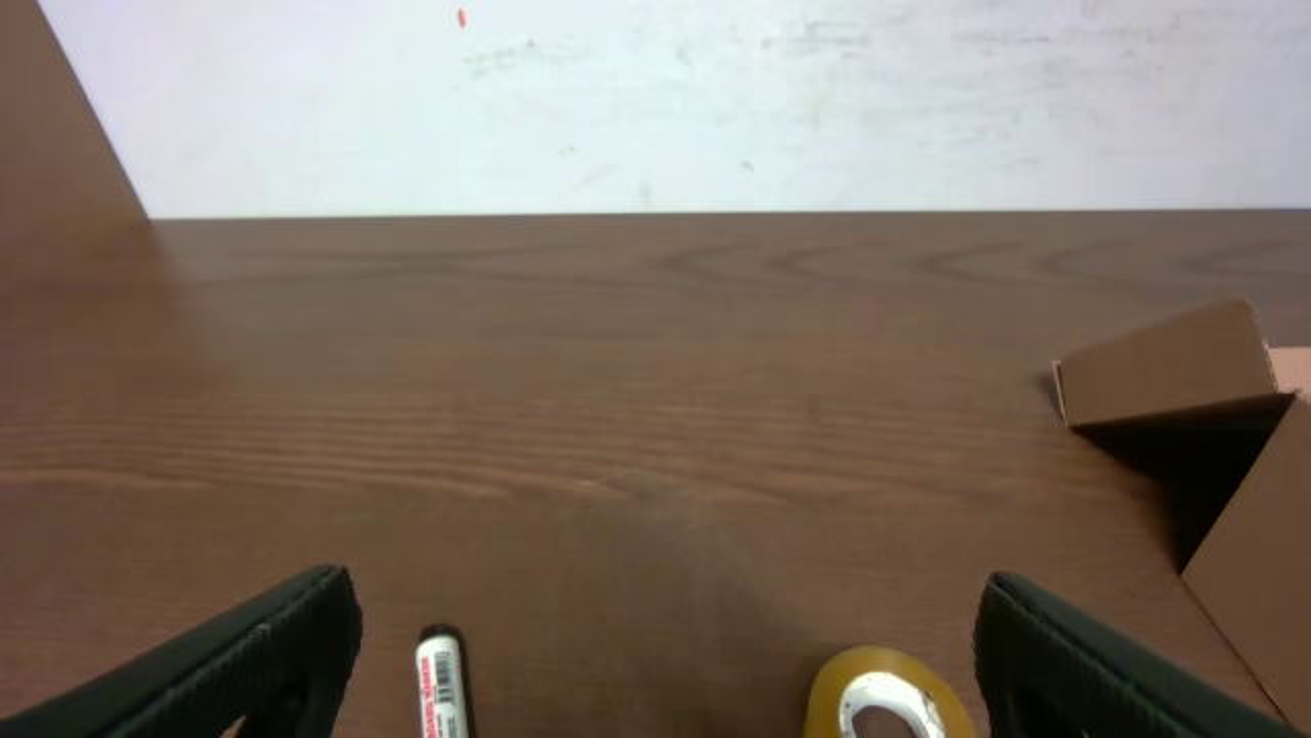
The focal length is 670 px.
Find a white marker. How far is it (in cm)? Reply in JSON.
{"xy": [439, 654], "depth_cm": 25.1}
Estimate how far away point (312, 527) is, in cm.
32.4
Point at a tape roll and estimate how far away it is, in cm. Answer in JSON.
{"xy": [871, 677], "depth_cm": 23.2}
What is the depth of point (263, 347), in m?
0.46
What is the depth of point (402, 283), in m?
0.53
